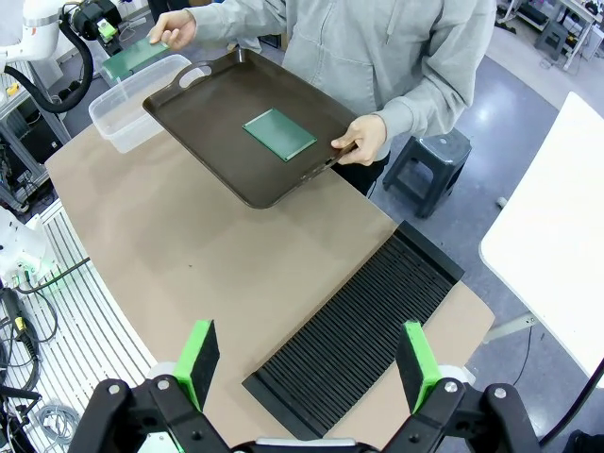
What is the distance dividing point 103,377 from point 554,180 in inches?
56.03

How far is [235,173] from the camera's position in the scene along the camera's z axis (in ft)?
1.861

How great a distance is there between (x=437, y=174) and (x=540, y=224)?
80.7cm

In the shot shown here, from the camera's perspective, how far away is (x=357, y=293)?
0.683 metres

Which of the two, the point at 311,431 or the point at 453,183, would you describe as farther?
the point at 453,183

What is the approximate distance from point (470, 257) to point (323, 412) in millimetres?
1457

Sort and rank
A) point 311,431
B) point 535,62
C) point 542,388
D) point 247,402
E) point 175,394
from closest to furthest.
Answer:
point 175,394
point 311,431
point 247,402
point 542,388
point 535,62

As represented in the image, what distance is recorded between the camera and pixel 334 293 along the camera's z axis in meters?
0.679

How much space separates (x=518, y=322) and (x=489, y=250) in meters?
0.334

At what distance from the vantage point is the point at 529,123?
7.258 ft

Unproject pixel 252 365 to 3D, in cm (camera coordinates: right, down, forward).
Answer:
(-9.7, 25.7, 63.1)

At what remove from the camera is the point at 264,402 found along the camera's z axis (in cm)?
55.8

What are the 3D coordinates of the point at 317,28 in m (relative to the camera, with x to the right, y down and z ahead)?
(0.036, -0.465, 0.664)

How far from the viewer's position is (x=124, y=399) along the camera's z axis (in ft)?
0.269

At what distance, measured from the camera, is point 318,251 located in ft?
2.423

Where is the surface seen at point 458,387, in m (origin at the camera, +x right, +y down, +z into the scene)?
(0.048, 0.047, 0.089)

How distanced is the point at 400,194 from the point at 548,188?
1.039m

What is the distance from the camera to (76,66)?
2293 millimetres

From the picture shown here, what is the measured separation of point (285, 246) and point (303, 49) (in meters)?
0.470

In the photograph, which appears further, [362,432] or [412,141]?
[412,141]

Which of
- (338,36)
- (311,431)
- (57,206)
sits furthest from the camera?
(57,206)

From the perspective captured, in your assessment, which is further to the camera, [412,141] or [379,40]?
[412,141]

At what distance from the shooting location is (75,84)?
214.1 cm
